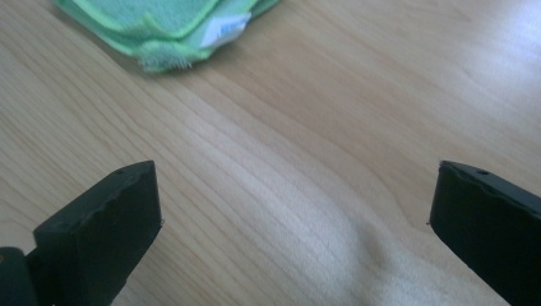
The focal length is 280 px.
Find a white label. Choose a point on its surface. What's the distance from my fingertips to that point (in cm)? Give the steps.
Where the fingertips would meet: at (291, 168), depth ≈ 11.2 cm
White label: at (226, 28), depth ≈ 16.2 cm
Forward = object depth - fingertip depth = 16.2 - 11.2 = 5.0 cm
Right of the fingertips ≈ -3.4 cm
Down from the fingertips ≈ -7.9 cm
Straight-line distance = √(forward² + right² + down²) = √(5.0² + (-3.4)² + (-7.9)²) = 9.9 cm
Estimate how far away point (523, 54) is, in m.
0.179
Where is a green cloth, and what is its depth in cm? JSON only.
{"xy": [160, 31], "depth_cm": 15.5}
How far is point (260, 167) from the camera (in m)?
0.139
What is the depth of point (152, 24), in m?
0.153
